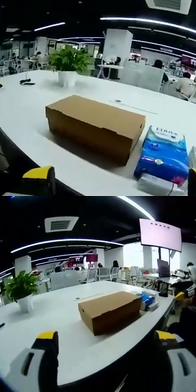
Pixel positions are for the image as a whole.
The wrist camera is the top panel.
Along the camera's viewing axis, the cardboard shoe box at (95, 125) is 0.31 m out.
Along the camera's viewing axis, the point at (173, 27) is 3.55 m out.
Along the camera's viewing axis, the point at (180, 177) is 0.20 m out.
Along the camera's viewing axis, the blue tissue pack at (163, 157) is 0.26 m out.
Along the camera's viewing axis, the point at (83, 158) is 0.32 m out.
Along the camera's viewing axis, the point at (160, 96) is 1.03 m out.
